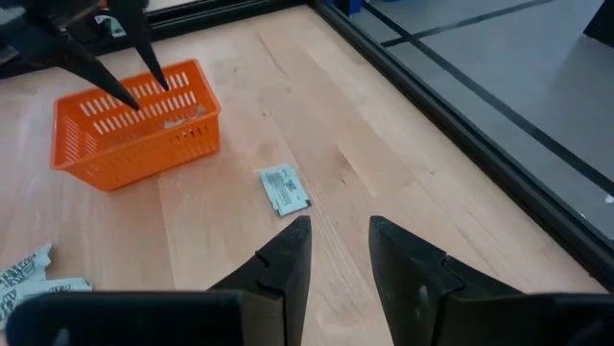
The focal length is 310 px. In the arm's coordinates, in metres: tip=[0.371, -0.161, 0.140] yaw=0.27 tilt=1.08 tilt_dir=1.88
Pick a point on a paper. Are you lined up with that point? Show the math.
Paper: at (289, 198)
Spot straight below the gripper: (337, 338)
Gap right in the image ≈ -0.039 m
Gap up in the image ≈ 0.121 m
Image right, in the arm's axes = (cos(yaw), sin(yaw)) = (cos(0.27), sin(0.27)) = (0.964, 0.267)
Image up, in the arm's axes = (-sin(yaw), cos(yaw)) = (-0.267, 0.964)
Move = gap right × image right + gap up × image up = -0.039 × (0.964, 0.267) + 0.121 × (-0.267, 0.964) = (-0.070, 0.106) m
Goal = tip + move = (0.371, -0.161) + (-0.070, 0.106) = (0.301, -0.055) m
Length of the move = √((-0.070)² + 0.106²) = 0.127 m
Lined up (within 0.02 m)? 0.127 ≥ 0.02, so no
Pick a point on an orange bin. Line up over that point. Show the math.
Orange bin: at (116, 133)
Spot straight below the gripper: (337, 338)
Gap right in the image ≈ -0.246 m
Gap up in the image ≈ 0.216 m
Image right, in the arm's axes = (cos(yaw), sin(yaw)) = (cos(0.27), sin(0.27)) = (0.964, 0.267)
Image up, in the arm's axes = (-sin(yaw), cos(yaw)) = (-0.267, 0.964)
Move = gap right × image right + gap up × image up = -0.246 × (0.964, 0.267) + 0.216 × (-0.267, 0.964) = (-0.295, 0.143) m
Goal = tip + move = (0.371, -0.161) + (-0.295, 0.143) = (0.076, -0.018) m
Length of the move = √((-0.295)² + 0.143²) = 0.328 m
Lined up already (within 0.02 m)? 0.328 ≥ 0.02, so no
